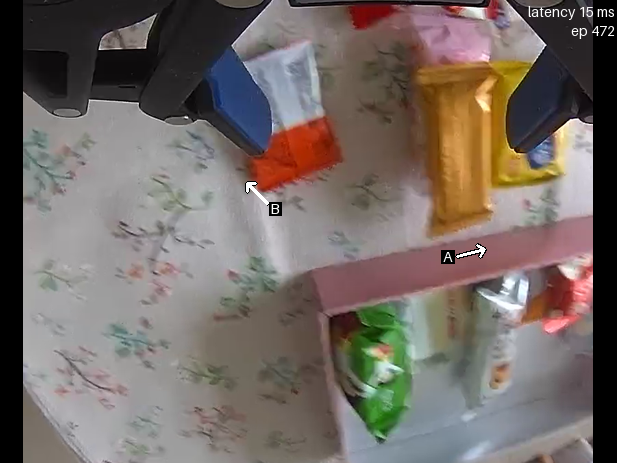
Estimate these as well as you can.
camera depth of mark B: 27.2 cm
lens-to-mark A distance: 30.2 cm
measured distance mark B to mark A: 14.8 cm
